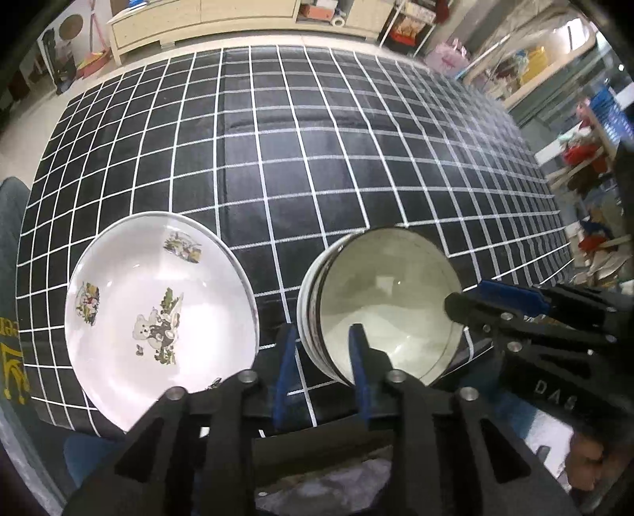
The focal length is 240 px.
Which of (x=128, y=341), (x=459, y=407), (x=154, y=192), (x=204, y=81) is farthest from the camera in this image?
(x=204, y=81)

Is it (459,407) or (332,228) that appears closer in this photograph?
(459,407)

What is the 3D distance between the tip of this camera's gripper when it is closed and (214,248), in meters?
0.128

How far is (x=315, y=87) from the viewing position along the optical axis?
0.345m

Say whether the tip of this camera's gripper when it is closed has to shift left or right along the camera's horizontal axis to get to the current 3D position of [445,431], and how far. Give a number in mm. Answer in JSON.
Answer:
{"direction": "right", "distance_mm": 45}

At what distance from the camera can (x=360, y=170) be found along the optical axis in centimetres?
32.6

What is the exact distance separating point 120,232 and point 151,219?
0.037 meters

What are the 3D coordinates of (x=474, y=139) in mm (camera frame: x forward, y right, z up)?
(451, 378, 312)

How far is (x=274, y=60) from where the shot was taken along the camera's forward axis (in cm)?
34.4

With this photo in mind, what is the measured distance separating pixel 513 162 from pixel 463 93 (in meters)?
0.261

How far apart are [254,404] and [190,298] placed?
0.565ft

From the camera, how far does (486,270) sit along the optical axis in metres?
0.346

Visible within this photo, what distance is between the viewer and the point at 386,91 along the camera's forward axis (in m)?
0.396

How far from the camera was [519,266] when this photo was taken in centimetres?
37.8

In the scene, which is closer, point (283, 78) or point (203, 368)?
point (203, 368)

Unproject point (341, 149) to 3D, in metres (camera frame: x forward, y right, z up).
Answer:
(0.326, 0.030, 0.171)

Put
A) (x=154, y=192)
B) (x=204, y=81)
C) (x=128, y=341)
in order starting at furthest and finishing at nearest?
(x=204, y=81) → (x=154, y=192) → (x=128, y=341)

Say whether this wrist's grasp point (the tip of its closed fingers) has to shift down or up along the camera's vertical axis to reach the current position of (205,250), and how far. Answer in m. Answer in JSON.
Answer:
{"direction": "up", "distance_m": 0.049}

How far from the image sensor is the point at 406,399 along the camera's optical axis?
69 millimetres

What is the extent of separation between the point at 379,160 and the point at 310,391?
330mm

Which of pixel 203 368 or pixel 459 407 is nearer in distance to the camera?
pixel 459 407

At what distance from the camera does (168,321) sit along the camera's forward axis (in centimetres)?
19.8

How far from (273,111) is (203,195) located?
174 mm

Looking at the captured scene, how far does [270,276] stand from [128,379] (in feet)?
0.641

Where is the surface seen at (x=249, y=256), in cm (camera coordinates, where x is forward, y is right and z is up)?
(26.0, -7.9, 1.1)

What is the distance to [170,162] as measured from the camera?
25.7cm

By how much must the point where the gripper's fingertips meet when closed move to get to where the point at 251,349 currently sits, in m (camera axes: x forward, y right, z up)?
(0.063, -0.059, -0.036)
